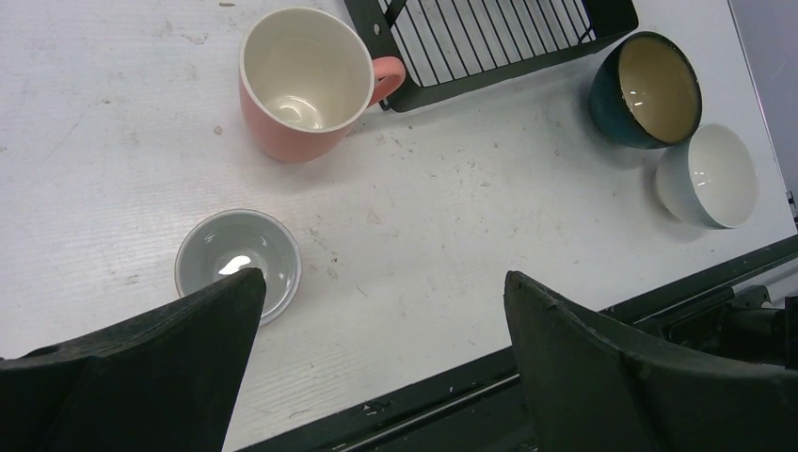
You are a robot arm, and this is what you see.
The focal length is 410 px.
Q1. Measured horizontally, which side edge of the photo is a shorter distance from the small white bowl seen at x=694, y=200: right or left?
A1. right

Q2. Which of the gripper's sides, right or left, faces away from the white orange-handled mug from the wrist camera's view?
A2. right

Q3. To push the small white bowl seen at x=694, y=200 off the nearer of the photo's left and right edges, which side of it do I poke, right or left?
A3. left

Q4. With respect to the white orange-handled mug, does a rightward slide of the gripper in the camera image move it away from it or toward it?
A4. away from it

